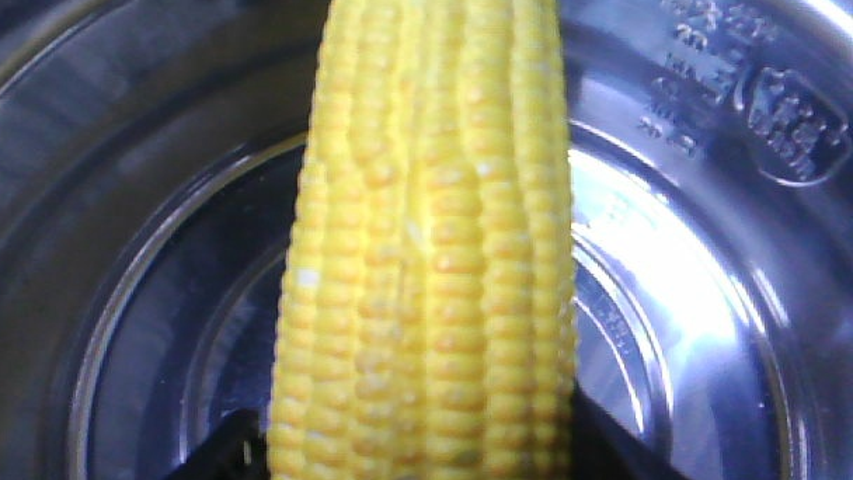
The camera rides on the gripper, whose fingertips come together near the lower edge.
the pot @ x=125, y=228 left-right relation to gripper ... left
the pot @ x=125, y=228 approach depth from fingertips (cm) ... 7.9
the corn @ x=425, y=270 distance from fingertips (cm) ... 4.1
